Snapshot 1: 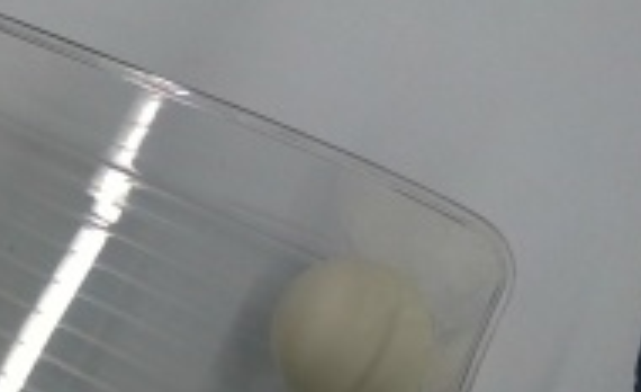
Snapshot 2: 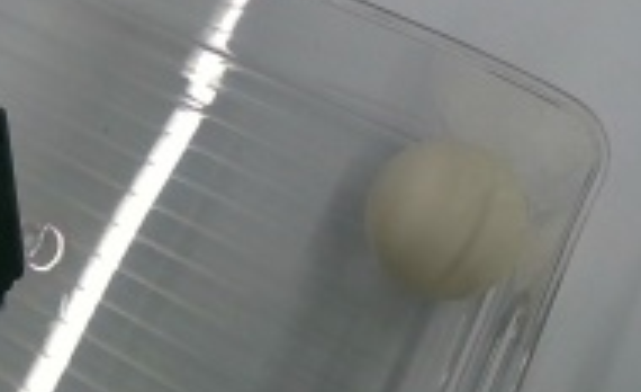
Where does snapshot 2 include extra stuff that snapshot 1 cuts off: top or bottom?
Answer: bottom
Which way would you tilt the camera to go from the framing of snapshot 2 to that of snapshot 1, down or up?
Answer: up
